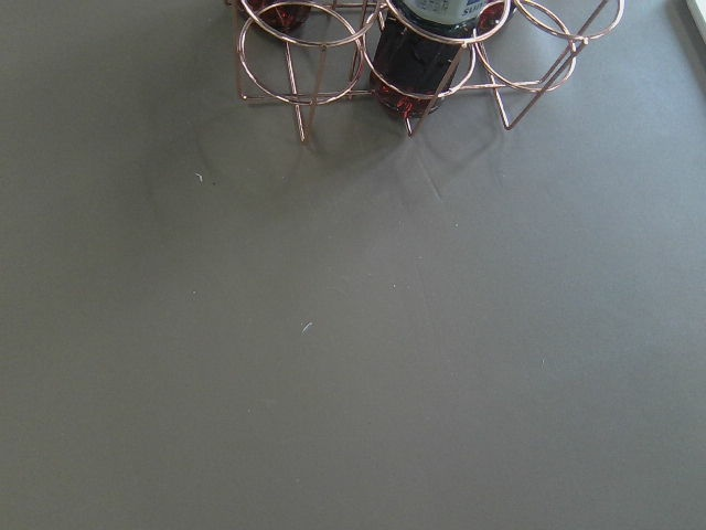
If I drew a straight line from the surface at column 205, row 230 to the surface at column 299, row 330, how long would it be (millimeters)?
They're about 100 mm apart.
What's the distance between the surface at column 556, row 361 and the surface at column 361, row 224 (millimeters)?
About 184 mm.
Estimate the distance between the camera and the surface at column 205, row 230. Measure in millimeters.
Depth: 372 mm.
